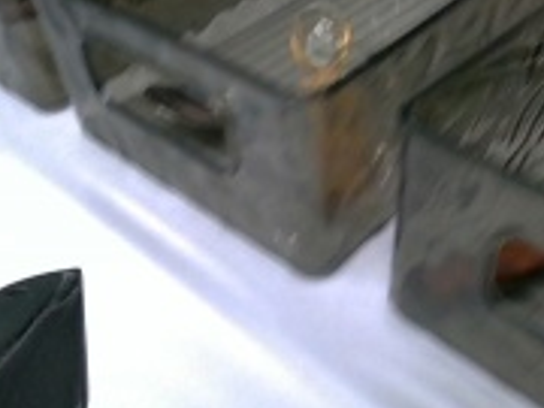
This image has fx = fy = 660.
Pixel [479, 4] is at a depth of 21.9 cm.
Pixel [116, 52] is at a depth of 25.8 cm.
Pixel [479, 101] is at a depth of 19.7 cm.
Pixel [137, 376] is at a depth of 20.8 cm.
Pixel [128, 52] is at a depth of 23.1 cm.
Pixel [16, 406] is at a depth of 7.1 cm.
